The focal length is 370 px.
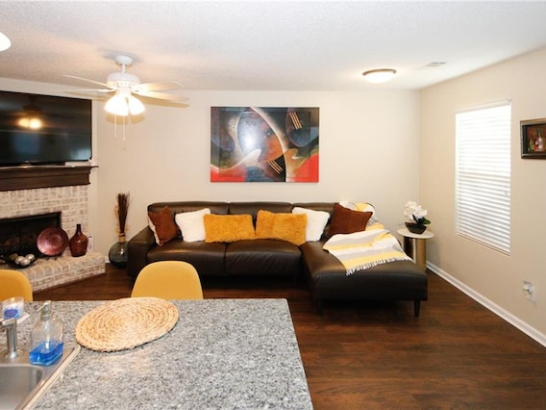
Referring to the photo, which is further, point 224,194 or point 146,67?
point 224,194

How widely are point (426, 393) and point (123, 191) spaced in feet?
14.7

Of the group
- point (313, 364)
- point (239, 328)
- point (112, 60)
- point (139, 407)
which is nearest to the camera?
point (139, 407)

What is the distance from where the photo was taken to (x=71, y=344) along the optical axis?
4.58 ft

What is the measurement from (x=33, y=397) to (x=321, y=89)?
468 centimetres

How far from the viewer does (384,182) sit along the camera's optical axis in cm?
538

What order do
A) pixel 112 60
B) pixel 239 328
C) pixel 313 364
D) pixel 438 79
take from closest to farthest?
pixel 239 328 → pixel 313 364 → pixel 112 60 → pixel 438 79

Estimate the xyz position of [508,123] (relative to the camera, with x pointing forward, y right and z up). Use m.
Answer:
(3.50, 2.23, 0.77)

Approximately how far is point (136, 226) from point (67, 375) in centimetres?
438

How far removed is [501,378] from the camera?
8.48ft

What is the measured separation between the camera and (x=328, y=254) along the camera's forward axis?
13.0 feet

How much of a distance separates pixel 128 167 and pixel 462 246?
4469 mm

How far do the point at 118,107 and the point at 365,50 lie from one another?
83.3 inches

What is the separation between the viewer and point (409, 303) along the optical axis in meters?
3.94

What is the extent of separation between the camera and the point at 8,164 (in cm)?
430

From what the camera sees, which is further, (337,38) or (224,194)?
(224,194)

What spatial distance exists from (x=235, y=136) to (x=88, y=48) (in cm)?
231

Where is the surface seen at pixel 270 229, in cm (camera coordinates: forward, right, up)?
(475, -3, -31)

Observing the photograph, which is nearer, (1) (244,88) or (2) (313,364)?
(2) (313,364)

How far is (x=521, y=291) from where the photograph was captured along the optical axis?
334 cm

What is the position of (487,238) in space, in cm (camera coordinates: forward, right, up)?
(385, 223, -34)

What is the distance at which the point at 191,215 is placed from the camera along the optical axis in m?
4.80

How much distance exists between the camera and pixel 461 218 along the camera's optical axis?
4325 mm
